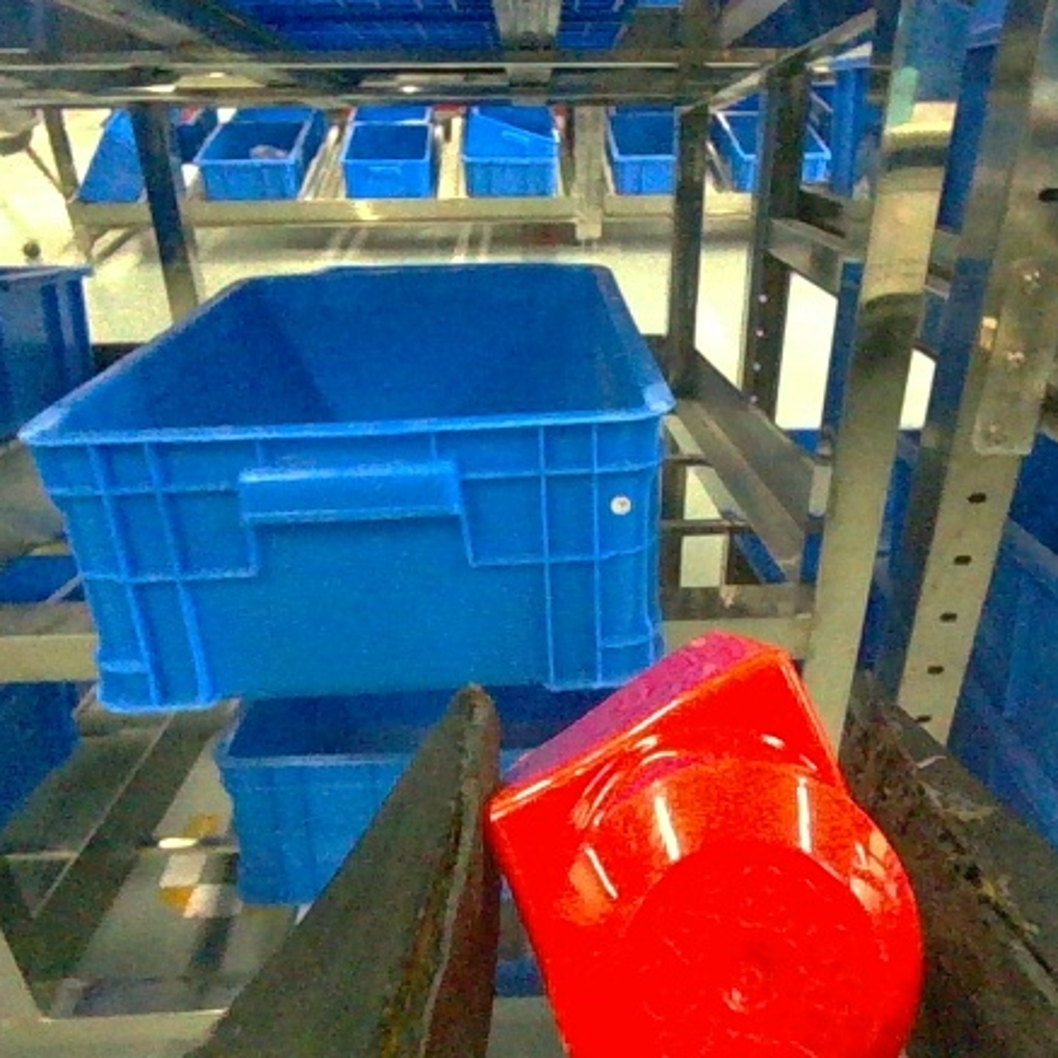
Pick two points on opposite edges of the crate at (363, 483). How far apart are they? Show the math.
Actual size: about 30.4 cm
Edges: (54, 498), (658, 469)
Size in the image = sqrt((658 - 54)^2 + (498 - 469)^2) = 605 px
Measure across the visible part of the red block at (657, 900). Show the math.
Actual size: about 2.7 cm
Edges: (534, 947), (869, 821)
Size in the image = sqrt((869 - 534)^2 + (947 - 821)^2) = 358 px
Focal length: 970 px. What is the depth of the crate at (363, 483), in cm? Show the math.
Depth = focal length * actual size / size in the image = 970 * 30.4 / 605 = 48.7 cm
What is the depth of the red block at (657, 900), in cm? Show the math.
Depth = focal length * actual size / size in the image = 970 * 2.7 / 358 = 7.3 cm
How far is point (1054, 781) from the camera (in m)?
0.74
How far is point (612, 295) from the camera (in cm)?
76.1
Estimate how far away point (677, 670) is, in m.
0.09
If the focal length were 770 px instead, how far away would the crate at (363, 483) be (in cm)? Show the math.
Depth = focal length * actual size / size in the image = 770 * 30.4 / 605 = 38.7 cm
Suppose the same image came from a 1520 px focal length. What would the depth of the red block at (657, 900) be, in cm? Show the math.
Depth = focal length * actual size / size in the image = 1520 * 2.7 / 358 = 11.5 cm
